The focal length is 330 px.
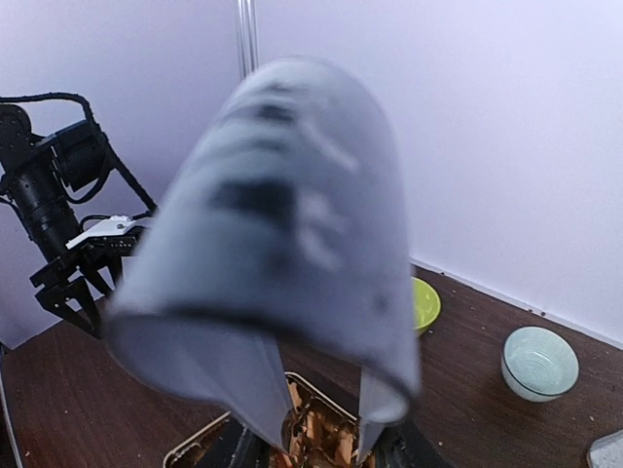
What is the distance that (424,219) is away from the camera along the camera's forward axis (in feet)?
1.897

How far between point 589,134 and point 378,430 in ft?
1.587

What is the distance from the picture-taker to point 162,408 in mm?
352

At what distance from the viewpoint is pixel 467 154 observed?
0.476 meters

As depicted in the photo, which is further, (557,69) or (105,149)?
(557,69)

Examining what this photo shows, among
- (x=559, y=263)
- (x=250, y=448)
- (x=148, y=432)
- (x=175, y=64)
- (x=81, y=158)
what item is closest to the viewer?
(x=250, y=448)

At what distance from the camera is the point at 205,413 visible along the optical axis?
35.1 centimetres

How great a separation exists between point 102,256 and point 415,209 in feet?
1.645

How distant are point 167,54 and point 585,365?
2.974ft

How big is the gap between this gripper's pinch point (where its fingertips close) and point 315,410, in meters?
0.262

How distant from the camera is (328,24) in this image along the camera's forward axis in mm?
533

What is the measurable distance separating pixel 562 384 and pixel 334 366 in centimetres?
30.4

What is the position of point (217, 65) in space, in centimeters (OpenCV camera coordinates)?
(-21.5, -36.1, 63.6)

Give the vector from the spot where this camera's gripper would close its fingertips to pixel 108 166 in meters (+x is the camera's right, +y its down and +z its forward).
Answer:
(-0.231, -0.127, 0.218)

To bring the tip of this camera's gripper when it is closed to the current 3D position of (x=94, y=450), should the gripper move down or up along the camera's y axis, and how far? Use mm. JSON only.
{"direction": "down", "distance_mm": 217}

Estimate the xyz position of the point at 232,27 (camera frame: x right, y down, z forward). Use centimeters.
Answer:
(-18.8, -45.4, 62.4)

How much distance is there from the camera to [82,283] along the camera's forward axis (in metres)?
0.270

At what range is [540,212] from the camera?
16.82 inches

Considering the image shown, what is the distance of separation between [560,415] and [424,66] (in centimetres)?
54.4

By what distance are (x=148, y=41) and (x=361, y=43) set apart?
0.396 metres

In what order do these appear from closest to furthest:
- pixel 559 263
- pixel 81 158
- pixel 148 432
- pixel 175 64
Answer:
pixel 81 158 → pixel 148 432 → pixel 559 263 → pixel 175 64

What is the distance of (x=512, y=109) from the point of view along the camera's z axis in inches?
15.72

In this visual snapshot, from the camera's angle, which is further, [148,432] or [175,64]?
[175,64]

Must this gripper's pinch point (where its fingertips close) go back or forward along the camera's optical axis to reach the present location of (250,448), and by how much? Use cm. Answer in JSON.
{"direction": "back", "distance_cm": 3.0}

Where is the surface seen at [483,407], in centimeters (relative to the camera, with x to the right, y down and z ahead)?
(20.9, 21.9, 33.8)

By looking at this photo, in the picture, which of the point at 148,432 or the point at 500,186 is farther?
the point at 500,186

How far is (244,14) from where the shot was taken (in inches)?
24.38
